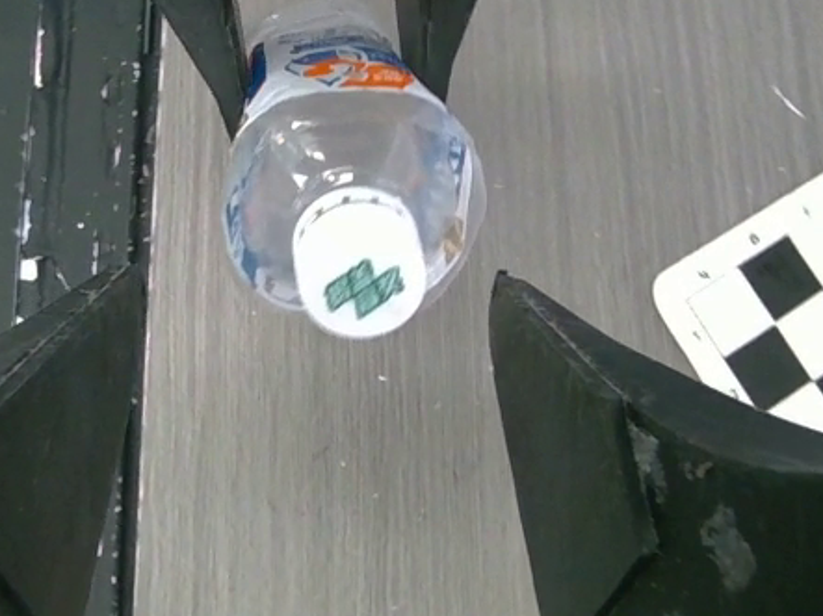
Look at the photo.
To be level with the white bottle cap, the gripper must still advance 2.4 cm.
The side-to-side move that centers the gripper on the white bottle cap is 0.9 cm right.
